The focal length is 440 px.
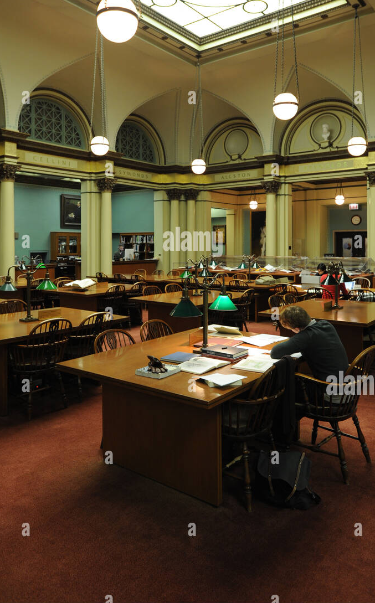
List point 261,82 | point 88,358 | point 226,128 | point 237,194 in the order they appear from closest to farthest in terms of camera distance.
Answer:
point 88,358 → point 261,82 → point 226,128 → point 237,194

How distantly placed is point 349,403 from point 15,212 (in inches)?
595

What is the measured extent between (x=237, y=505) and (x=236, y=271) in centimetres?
944

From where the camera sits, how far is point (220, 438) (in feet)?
9.17

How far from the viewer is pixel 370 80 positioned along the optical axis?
1080cm

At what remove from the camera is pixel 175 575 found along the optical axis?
2.30 metres

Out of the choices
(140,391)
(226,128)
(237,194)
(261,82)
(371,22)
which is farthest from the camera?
(237,194)

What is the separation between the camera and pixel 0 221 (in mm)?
10581

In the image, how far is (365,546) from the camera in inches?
99.0

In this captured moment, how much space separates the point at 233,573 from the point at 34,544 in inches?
43.0

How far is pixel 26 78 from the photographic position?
9.70 meters

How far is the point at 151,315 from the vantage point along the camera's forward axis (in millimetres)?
7407

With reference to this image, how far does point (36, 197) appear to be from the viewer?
16.4 metres

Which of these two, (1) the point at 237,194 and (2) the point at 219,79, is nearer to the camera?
(2) the point at 219,79

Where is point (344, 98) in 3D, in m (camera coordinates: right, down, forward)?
(4.66, -6.00, 12.66)

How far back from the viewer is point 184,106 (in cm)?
1411

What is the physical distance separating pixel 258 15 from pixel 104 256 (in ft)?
24.4

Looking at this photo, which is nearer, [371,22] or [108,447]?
[108,447]

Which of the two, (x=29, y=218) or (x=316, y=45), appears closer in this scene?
(x=316, y=45)

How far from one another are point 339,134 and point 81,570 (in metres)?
13.5

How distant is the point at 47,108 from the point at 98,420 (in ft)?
33.6

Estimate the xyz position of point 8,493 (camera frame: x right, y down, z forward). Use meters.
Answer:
(-1.18, 1.26, 3.05)

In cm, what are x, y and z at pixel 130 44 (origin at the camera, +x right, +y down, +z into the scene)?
(-134, -604, 1001)
